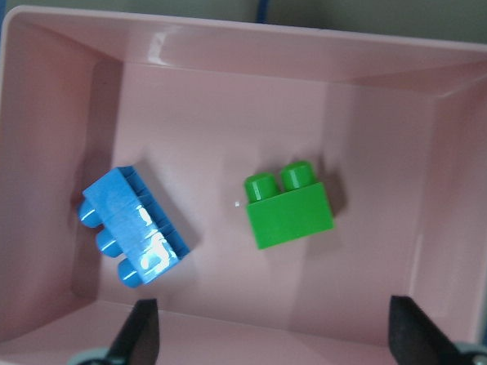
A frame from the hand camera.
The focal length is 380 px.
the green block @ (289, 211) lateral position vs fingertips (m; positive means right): 0.024
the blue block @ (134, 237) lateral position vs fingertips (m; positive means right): -0.103
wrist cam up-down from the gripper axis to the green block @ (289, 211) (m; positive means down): -0.012
